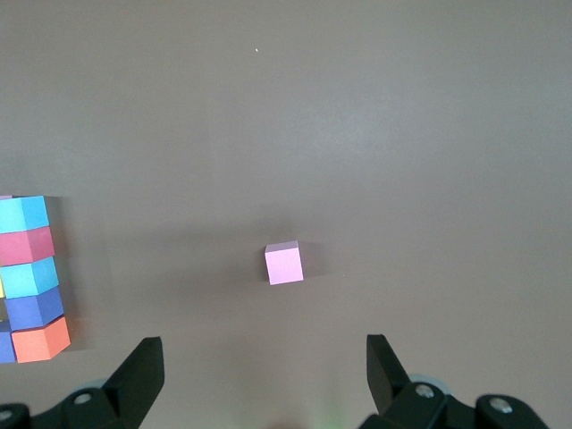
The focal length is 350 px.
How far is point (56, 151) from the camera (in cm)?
65.3
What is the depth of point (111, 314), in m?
0.694
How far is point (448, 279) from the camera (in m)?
0.671
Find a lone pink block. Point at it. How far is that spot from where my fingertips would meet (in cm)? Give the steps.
Where the fingertips would meet: pixel (265, 341), depth ≈ 16.4 cm
Lone pink block: pixel (283, 263), depth ≈ 61.0 cm
Forward = object depth − fingertip depth = 61.0 − 16.4 = 44.6 cm
Right of the fingertips ≈ 0.3 cm
Down from the fingertips ≈ 2.4 cm
Straight-line distance = √(forward² + right² + down²) = √(44.6² + 0.3² + 2.4²) = 44.7 cm
